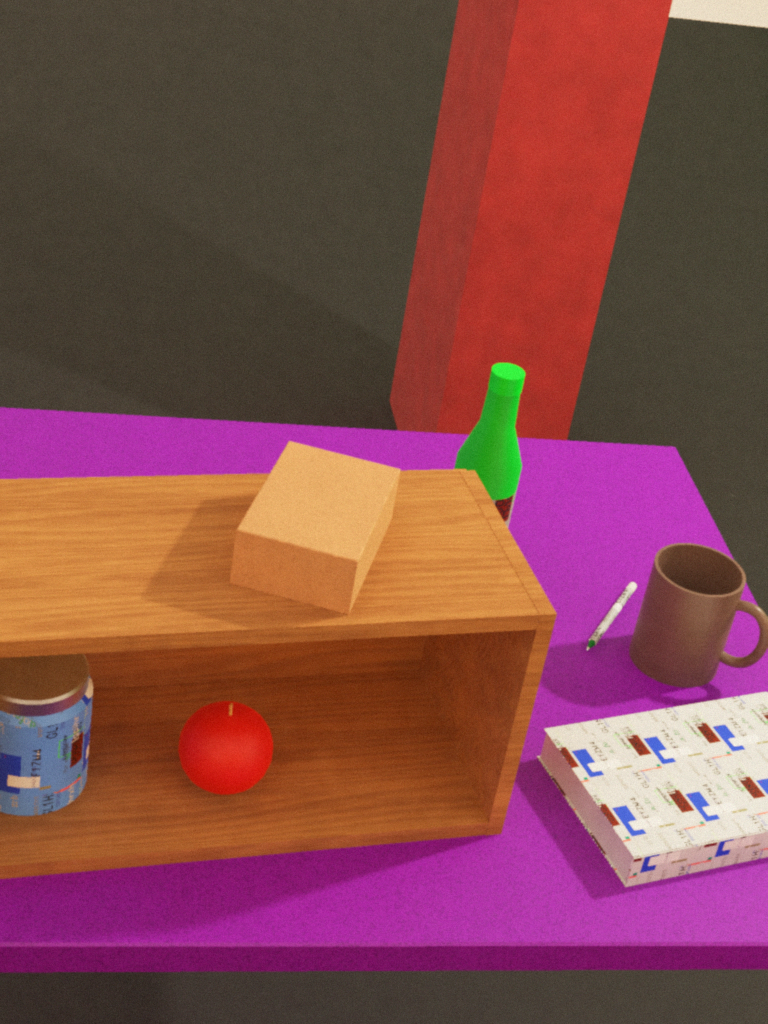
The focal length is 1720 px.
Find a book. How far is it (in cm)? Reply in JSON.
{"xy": [668, 785], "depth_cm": 139.0}
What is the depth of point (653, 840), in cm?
133.3
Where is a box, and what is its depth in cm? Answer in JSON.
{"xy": [315, 527], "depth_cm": 120.6}
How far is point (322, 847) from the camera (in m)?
1.314
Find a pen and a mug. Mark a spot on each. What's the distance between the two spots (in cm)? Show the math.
Pen: at (611, 615), depth ≈ 161.9 cm
Mug: at (689, 620), depth ≈ 151.5 cm
Gap in the image plane ≈ 5.5 cm
Depth gap = 161.9 − 151.5 = 10.4 cm
Distance = √(gap in the image plane² + depth gap²) = √(5.5² + 10.4²) = 11.8 cm
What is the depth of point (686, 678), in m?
1.549
